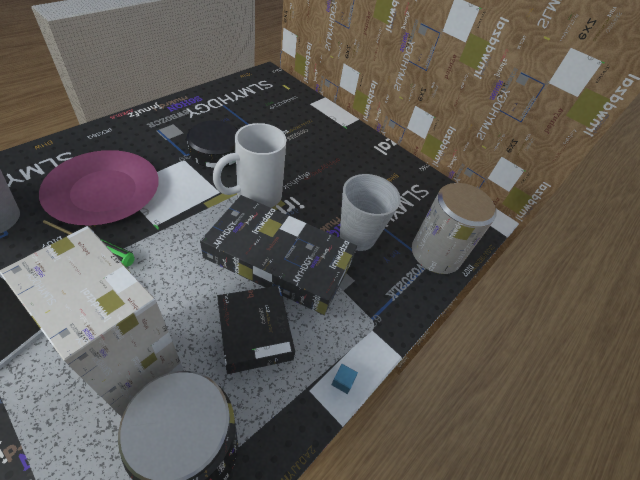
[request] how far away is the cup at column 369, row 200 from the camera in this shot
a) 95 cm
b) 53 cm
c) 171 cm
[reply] b) 53 cm
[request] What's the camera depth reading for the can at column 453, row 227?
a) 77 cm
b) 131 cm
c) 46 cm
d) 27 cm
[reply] c) 46 cm
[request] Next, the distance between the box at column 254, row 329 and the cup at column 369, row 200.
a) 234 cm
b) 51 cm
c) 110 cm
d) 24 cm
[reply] d) 24 cm
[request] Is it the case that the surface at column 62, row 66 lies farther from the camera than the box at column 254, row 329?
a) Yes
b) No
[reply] a) Yes
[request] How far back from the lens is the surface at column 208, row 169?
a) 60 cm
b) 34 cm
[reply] a) 60 cm
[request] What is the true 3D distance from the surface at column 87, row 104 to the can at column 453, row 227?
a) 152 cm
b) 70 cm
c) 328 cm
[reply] a) 152 cm
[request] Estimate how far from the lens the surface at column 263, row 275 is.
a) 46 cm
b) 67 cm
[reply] a) 46 cm
